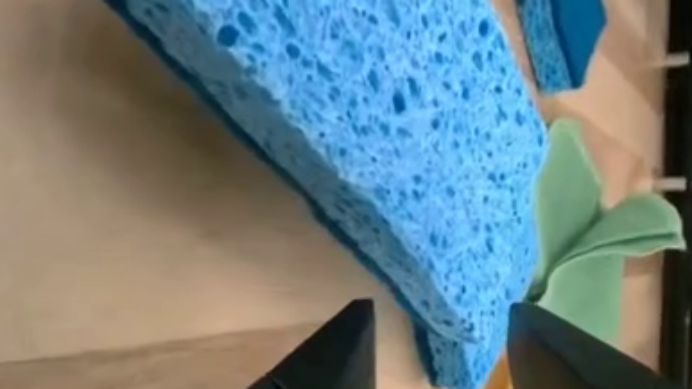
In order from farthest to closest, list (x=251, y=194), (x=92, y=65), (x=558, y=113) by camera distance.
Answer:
(x=558, y=113) > (x=251, y=194) > (x=92, y=65)

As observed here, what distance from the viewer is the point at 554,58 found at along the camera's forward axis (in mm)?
232

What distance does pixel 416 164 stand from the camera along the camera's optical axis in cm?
10.6

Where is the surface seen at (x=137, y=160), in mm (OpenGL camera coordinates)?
(-34, 5, -100)

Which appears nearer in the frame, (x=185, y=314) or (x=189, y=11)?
(x=189, y=11)

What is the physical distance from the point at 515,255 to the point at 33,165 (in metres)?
0.104

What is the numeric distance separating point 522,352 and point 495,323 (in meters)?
0.042

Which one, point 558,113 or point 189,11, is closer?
point 189,11

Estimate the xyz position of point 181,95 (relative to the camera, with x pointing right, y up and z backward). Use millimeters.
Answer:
(-29, 17, -107)

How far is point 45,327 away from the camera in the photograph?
0.088 meters

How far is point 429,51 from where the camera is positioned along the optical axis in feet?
0.356

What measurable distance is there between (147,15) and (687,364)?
54.7cm

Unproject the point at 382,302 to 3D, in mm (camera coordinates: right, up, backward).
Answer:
(10, -29, -155)

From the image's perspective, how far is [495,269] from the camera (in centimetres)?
13.1

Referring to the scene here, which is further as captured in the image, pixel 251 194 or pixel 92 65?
pixel 251 194

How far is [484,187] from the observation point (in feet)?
0.416

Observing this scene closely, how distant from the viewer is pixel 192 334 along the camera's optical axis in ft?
0.353

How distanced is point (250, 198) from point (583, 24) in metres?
0.190

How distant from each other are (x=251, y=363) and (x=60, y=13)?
71 mm

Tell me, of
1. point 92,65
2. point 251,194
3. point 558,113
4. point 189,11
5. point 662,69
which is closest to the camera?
point 189,11

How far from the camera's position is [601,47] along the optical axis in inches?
12.78

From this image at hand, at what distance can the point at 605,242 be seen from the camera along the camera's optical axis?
0.774 feet

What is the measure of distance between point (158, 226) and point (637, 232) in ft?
0.689
